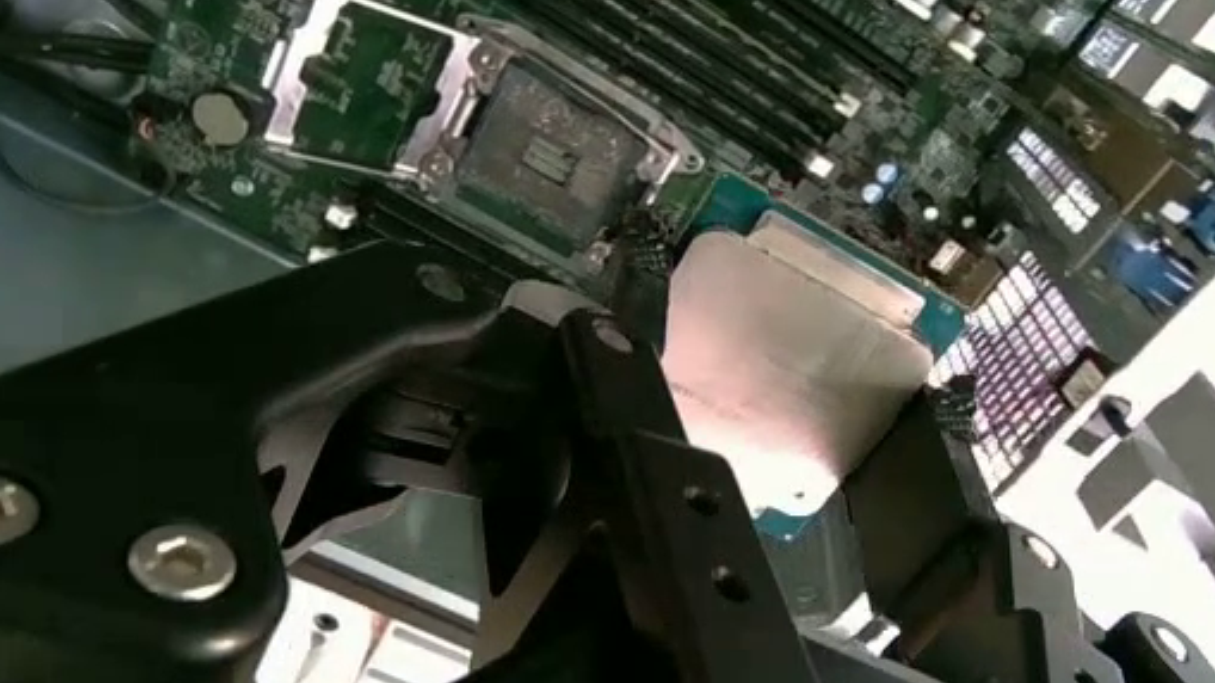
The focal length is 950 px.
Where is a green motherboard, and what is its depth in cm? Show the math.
Position in the image: (469, 48)
Edges: (151, 66), (1022, 66)
Apparent span = 1022 - 151 = 871 px
True span ≈ 32.3 cm
Depth = focal length * true span / apparent span = 950 * 32.3 / 871 = 35.2 cm
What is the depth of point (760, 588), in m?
0.080
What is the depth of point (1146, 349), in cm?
23.9
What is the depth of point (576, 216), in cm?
37.6
